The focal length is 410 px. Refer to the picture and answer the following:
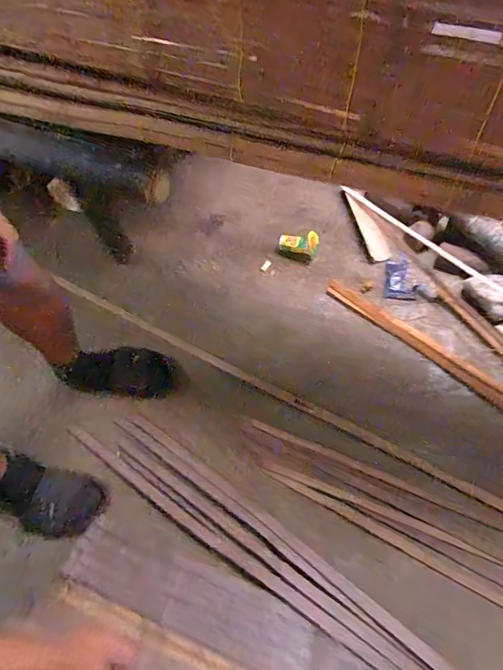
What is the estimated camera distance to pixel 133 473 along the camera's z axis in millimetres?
913

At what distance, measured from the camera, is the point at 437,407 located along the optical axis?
0.891 metres

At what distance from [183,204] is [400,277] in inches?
28.01

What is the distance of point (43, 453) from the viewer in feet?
3.061

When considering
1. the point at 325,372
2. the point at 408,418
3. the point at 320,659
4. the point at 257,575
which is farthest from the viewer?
the point at 325,372

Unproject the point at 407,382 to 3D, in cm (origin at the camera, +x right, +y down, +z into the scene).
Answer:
(36.5, 10.9, 93.2)

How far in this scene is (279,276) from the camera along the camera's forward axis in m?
1.145

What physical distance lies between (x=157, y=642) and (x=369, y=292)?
869 millimetres

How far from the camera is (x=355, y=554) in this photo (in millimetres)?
773

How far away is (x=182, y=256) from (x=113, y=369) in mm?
388

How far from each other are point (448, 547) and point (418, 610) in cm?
12.8

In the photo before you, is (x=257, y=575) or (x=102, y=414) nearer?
(x=257, y=575)

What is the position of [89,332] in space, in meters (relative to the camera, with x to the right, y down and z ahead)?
(-0.408, -0.010, 1.063)

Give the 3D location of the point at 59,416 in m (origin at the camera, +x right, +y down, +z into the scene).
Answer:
(-0.430, 0.181, 0.962)

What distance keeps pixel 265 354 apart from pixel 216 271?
31.4 cm

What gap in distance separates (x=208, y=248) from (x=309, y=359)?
0.476 metres

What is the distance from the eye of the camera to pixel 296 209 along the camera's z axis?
1.259 m

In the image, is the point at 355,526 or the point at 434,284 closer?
the point at 355,526

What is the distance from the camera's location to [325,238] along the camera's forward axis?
3.896ft

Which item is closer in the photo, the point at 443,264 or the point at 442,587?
the point at 442,587

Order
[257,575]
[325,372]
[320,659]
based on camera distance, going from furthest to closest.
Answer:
[325,372] → [257,575] → [320,659]

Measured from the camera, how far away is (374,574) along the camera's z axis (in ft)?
2.453

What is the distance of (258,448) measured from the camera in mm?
911
